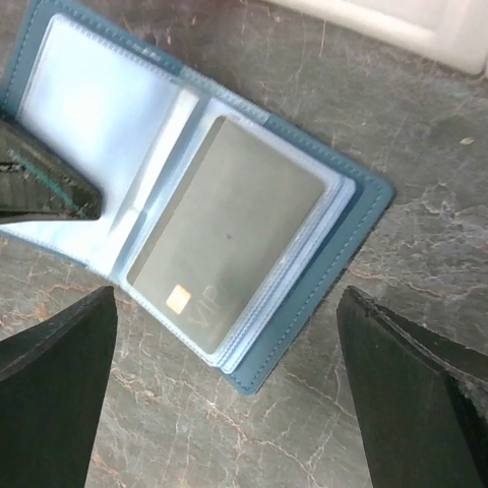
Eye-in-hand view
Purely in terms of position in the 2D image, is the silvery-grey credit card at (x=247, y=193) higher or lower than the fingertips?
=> The silvery-grey credit card at (x=247, y=193) is higher in the 2D image.
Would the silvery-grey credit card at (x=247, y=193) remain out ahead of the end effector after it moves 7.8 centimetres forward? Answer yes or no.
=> No
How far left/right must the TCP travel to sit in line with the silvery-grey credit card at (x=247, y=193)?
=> Best guess: 0.8 centimetres to the right.
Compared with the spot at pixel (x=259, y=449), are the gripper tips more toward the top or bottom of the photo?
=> The gripper tips are nearer the top of the photo than the spot at pixel (x=259, y=449).
